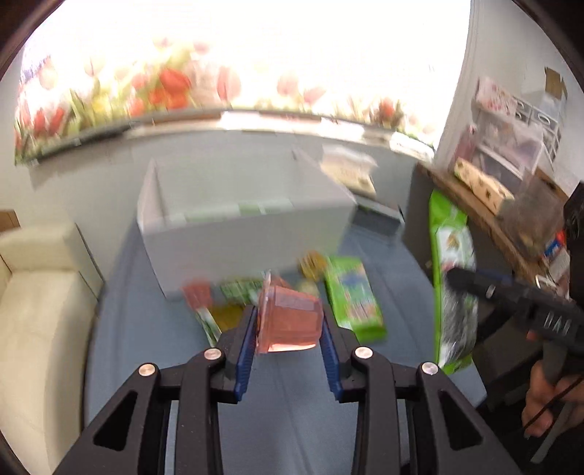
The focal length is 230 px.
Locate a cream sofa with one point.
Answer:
(39, 310)

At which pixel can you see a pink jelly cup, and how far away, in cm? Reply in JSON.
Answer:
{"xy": [290, 318], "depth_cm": 9.5}

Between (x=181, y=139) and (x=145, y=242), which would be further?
(x=181, y=139)

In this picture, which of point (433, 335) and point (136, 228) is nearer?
point (433, 335)

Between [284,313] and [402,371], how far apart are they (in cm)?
5.5

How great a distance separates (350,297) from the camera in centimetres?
31.2

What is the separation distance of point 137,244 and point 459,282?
17.69 inches

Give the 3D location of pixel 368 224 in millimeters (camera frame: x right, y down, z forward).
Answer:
(166, -59, 444)

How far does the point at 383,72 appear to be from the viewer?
0.448m

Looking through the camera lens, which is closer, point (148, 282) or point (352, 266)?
point (148, 282)

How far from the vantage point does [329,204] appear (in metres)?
0.290

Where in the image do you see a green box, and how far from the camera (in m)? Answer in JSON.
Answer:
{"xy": [356, 297], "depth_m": 0.313}

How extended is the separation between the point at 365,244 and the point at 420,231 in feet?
2.311

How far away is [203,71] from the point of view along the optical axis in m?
0.359

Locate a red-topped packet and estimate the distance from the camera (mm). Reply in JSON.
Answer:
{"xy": [199, 292], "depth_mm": 267}

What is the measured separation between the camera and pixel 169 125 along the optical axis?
0.483 metres

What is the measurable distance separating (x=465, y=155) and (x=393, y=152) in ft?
1.135

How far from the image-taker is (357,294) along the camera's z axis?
1.043 feet

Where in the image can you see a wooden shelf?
[485,215]

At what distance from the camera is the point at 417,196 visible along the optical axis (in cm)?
78.3

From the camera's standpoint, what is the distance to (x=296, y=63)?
0.401 m

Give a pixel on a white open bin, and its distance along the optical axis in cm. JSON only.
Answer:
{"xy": [233, 220], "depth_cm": 24.3}

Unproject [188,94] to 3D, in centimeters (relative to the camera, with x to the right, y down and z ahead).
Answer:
(-23.3, -36.6, 38.8)
